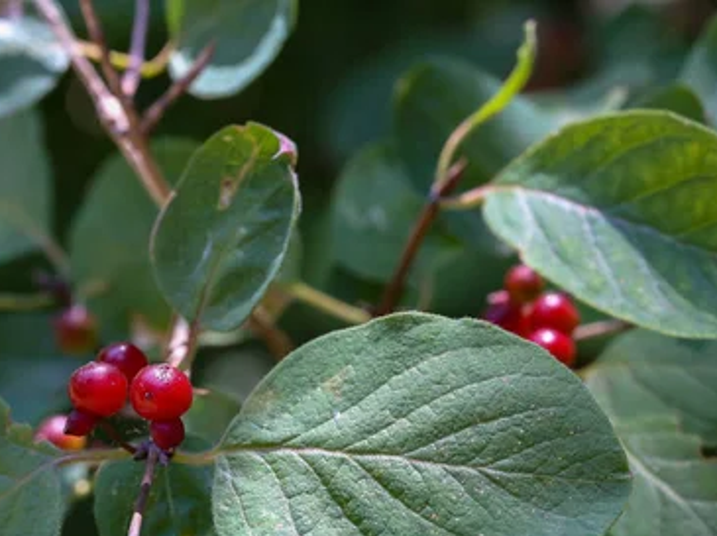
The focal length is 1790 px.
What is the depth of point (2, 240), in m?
0.34
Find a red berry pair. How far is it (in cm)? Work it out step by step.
Position in the image: (134, 385)
Edges: (71, 381), (189, 405)
Size in pixels = √((189 - 71)² + (405 - 381)²) = 120 px
Real size ≈ 1.6 cm
Distance from the camera = focal length × real size / size in pixels = 1790 × 1.6 / 120 = 23.9 cm
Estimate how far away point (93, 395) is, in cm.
23.1
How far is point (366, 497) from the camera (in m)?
0.21
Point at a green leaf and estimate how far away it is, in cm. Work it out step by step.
Position in the image: (419, 468)
Edges: (215, 480), (623, 460)
Size in pixels = √((623 - 215)² + (480 - 460)²) = 408 px
Real size ≈ 4.8 cm
Distance from the camera = focal length × real size / size in pixels = 1790 × 4.8 / 408 = 21.1 cm
